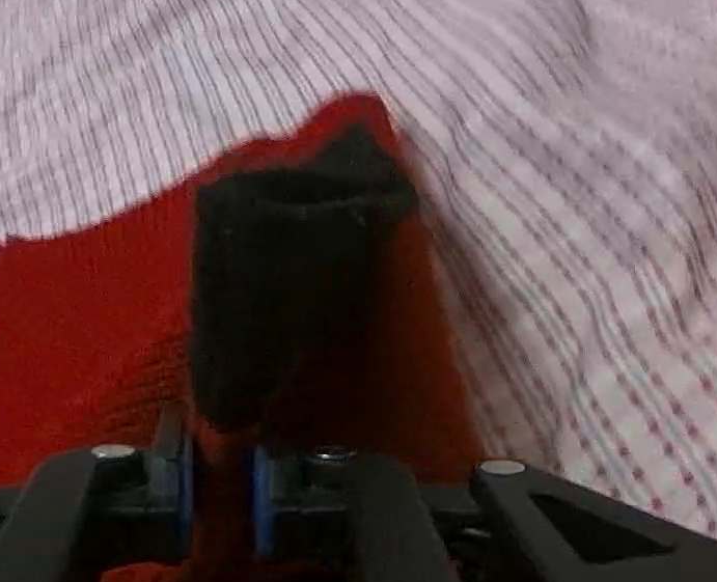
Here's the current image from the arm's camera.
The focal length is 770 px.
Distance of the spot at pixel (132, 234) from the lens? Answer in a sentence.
In camera coordinates, the spot at pixel (132, 234) has a depth of 11.3 inches.
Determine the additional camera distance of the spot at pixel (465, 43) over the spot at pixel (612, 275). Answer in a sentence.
The extra depth of the spot at pixel (465, 43) over the spot at pixel (612, 275) is 3.5 inches.
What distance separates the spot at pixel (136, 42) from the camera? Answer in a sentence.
From the lens, the spot at pixel (136, 42) is about 16.3 inches away.
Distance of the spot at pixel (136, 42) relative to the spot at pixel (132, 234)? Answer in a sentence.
Going straight from the spot at pixel (132, 234) to the spot at pixel (136, 42) covers 7.0 inches.
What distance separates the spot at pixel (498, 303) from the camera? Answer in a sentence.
The range from the camera to the spot at pixel (498, 303) is 7.6 inches.
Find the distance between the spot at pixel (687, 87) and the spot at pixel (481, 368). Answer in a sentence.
The 3D distance between the spot at pixel (687, 87) and the spot at pixel (481, 368) comes to 3.9 inches.
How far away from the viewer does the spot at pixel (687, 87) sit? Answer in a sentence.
The spot at pixel (687, 87) lies at roughly 7.9 inches from the camera.
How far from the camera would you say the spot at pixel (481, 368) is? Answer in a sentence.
The distance from the camera to the spot at pixel (481, 368) is 7.3 inches.
